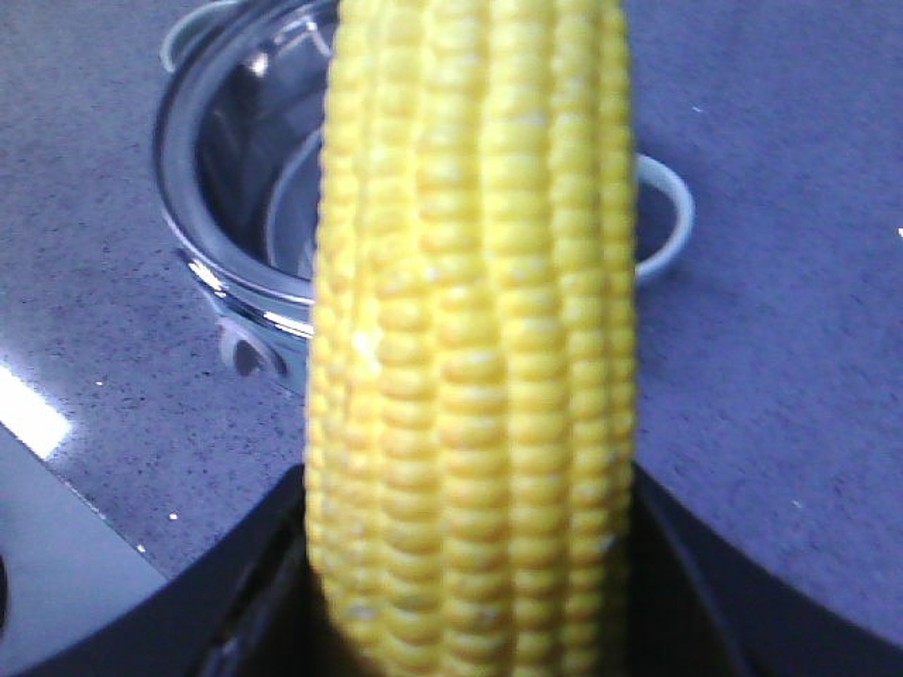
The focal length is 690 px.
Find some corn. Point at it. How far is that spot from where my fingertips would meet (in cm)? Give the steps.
Where the fingertips would meet: at (464, 512), depth: about 11.7 cm
Corn: at (471, 395), depth: about 8.0 cm
Forward = object depth - fingertip depth = 8.0 - 11.7 = -3.7 cm
Right of the fingertips: about 0.0 cm
Down from the fingertips: about -2.3 cm
Straight-line distance = sqrt(forward^2 + right^2 + down^2) = sqrt((-3.7)^2 + 0.0^2 + (-2.3)^2) = 4.4 cm
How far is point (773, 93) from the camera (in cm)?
49.1
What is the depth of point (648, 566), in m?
0.082
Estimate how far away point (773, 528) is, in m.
0.350
